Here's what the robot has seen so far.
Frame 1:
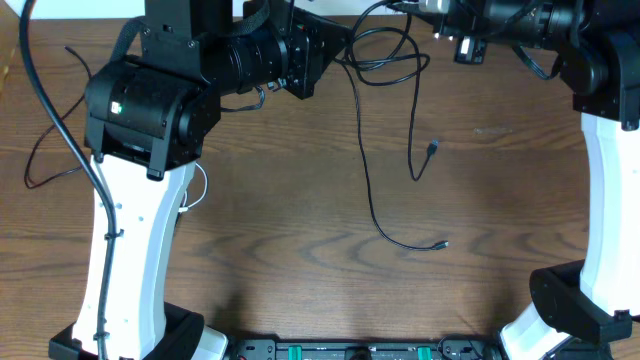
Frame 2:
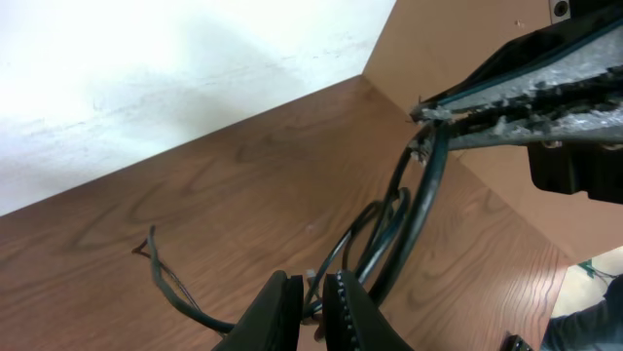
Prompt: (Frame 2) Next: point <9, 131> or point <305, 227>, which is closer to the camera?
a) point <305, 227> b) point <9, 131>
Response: b)

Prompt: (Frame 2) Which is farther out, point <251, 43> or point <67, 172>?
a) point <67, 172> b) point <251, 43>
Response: b)

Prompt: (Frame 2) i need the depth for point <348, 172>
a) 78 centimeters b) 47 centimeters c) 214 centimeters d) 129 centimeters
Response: a)

